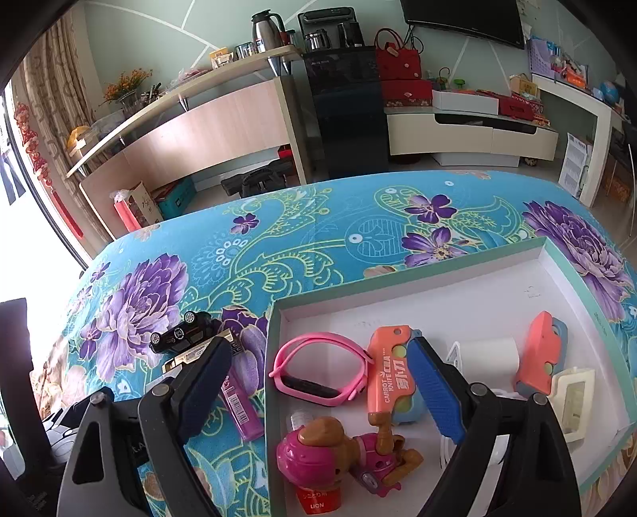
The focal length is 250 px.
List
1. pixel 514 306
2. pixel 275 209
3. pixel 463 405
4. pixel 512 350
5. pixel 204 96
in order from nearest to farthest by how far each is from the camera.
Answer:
1. pixel 463 405
2. pixel 512 350
3. pixel 514 306
4. pixel 275 209
5. pixel 204 96

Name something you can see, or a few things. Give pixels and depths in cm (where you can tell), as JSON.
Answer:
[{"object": "purple lighter", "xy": [241, 410], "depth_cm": 15.7}, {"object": "white box", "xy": [478, 294], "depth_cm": 18.6}, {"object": "pink watch band", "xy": [319, 370]}, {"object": "pink toy dog", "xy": [339, 457], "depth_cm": 9.1}, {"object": "orange toy knife", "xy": [388, 374], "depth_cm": 14.3}]

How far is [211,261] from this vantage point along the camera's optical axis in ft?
0.955

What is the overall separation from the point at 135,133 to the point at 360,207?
1.921 m

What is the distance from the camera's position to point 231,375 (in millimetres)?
183

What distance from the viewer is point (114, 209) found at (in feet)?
3.458

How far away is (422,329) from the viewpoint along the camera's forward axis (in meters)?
0.181

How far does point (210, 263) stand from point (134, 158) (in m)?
1.597

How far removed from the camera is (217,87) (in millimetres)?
1089

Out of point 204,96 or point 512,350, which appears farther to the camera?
point 204,96

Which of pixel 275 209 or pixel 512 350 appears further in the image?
pixel 275 209

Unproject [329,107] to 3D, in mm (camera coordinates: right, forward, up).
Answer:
(54, 938, 768)

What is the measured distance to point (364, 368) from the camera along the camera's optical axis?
0.145m

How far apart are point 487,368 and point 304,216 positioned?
0.264 meters

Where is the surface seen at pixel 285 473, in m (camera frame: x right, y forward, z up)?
(-0.016, 0.091, -0.100)

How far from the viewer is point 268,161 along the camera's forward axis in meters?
1.442

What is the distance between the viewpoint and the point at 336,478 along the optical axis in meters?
0.087

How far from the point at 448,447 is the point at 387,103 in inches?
56.71
